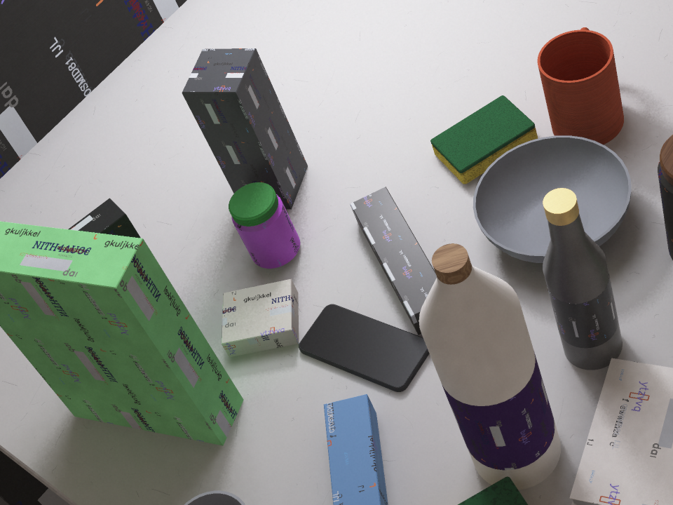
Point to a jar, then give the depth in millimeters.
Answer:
(263, 225), 1445 millimeters

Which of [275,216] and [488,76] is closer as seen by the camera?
[275,216]

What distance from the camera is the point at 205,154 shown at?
166.3 cm

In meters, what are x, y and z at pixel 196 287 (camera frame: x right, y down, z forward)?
(-0.166, 0.042, 1.521)

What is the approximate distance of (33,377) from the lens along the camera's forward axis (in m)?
1.505

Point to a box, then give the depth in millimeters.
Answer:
[260,318], 1427 millimeters

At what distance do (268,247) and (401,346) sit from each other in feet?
0.674

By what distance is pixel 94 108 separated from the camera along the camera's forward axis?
178.7cm

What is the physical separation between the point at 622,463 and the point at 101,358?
0.523 metres

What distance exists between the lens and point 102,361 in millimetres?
1299

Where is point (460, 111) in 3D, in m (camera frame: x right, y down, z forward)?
(0.154, -0.175, 1.581)

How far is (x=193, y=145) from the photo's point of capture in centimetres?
168.1

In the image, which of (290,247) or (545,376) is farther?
(290,247)

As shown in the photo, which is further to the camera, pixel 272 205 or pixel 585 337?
pixel 272 205

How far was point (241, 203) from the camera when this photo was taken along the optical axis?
1453mm

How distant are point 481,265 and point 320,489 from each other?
0.313 metres

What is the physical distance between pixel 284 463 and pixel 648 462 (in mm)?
371

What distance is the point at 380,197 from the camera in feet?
4.855

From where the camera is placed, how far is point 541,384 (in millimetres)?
1162
